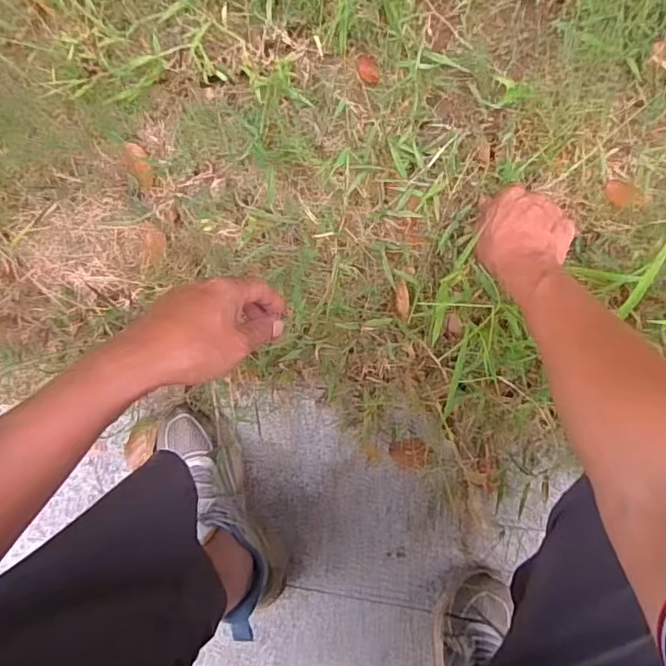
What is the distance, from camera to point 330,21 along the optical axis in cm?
53.8

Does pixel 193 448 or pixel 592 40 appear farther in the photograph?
pixel 193 448

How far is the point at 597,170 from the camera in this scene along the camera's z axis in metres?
0.557

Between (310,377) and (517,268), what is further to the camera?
(310,377)

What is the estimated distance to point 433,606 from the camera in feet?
2.267

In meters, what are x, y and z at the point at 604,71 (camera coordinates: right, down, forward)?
(0.268, -0.258, 0.520)

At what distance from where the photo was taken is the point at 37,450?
0.293 metres

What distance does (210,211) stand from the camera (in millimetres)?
609

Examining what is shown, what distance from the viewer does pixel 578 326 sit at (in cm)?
36.9

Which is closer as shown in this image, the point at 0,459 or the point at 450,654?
the point at 0,459

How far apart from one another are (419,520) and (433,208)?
1.289ft

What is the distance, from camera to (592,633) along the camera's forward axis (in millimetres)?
366

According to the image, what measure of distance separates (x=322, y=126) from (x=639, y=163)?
33.6cm

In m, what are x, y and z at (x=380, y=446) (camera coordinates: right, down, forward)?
(0.060, 0.143, 0.664)

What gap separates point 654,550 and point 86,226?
632 millimetres

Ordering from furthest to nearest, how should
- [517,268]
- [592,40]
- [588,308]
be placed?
[592,40]
[517,268]
[588,308]

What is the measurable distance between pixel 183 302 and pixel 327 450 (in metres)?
0.365

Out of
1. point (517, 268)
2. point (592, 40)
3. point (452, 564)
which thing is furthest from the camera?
point (452, 564)

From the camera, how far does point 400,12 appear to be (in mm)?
530

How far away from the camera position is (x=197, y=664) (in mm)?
745

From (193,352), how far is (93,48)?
1.344ft

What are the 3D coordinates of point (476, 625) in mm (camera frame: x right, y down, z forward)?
(173, 354, 636)

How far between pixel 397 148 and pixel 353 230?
0.102 m
